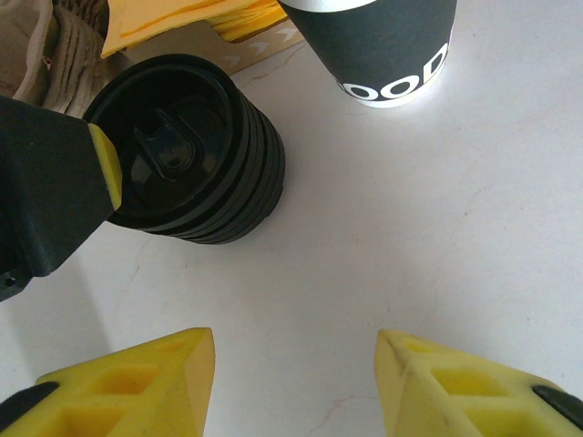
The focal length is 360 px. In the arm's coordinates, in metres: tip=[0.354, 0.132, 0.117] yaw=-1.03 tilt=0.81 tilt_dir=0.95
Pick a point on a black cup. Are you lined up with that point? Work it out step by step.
Black cup: pixel (383, 45)
Where the gripper would land if lowered vertically: (369, 330)
Error right in the image ≈ 0.024 m
Error up in the image ≈ 0.115 m
Image right, in the arm's axes = (cos(yaw), sin(yaw)) = (cos(-1.03), sin(-1.03)) = (0.515, -0.857)
Image up, in the arm's axes = (-sin(yaw), cos(yaw)) = (0.857, 0.515)
Move = error right * image right + error up * image up = 0.024 * (0.515, -0.857) + 0.115 * (0.857, 0.515) = (0.111, 0.039) m
New position = tip + move = (0.354, 0.132) + (0.111, 0.039) = (0.465, 0.171) m
Length of the move = sqrt(0.111^2 + 0.039^2) = 0.118 m
Lined up (within 0.02 m)? 0.118 >= 0.02, so no
